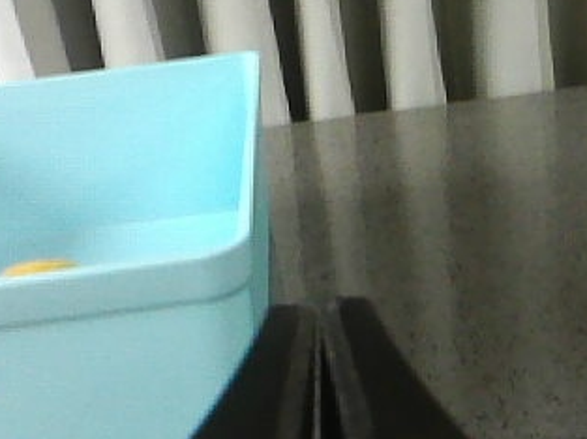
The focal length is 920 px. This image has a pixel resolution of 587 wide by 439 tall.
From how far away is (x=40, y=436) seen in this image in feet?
0.98

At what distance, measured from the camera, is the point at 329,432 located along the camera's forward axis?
103 millimetres

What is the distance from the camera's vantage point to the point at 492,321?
42.4 cm

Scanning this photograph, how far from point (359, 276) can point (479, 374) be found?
0.377 ft

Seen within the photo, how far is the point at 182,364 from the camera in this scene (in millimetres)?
288

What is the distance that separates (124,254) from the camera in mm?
556

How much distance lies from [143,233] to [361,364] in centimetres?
49.4

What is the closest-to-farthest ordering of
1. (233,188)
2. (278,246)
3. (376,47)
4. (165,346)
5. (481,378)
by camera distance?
1. (165,346)
2. (481,378)
3. (278,246)
4. (233,188)
5. (376,47)

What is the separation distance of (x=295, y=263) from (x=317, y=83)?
0.29 meters

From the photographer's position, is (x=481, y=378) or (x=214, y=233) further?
(x=214, y=233)

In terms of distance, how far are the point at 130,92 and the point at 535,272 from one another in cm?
26.9

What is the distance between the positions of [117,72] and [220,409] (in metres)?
0.50

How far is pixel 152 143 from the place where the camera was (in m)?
0.58

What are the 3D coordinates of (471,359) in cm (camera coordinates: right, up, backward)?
(7.6, -5.9, -39.8)

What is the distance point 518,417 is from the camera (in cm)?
35.5

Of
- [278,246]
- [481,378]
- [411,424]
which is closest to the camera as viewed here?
[411,424]

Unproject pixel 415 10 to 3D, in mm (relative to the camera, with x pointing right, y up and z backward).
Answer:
(101, 172, -743)

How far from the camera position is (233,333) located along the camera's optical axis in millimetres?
286

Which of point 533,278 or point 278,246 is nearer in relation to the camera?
point 533,278

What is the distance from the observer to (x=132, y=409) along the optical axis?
29.5 centimetres

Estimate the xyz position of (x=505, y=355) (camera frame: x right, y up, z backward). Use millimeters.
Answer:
(90, -57, -396)

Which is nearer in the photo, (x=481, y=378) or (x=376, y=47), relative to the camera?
(x=481, y=378)

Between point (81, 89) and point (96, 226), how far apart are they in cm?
8.9
